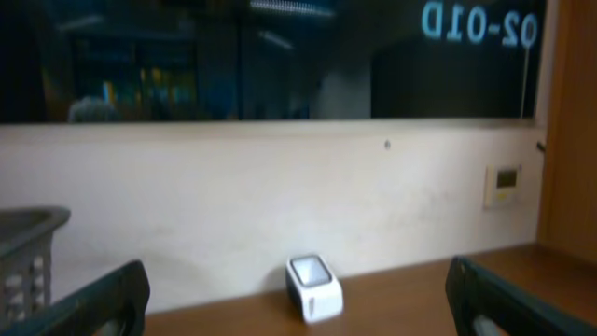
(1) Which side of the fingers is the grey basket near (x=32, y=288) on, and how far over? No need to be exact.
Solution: left 11 in
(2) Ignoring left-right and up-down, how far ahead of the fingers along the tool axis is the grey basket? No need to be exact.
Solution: 6 in
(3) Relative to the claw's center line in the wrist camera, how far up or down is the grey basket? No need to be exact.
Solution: down 7 in
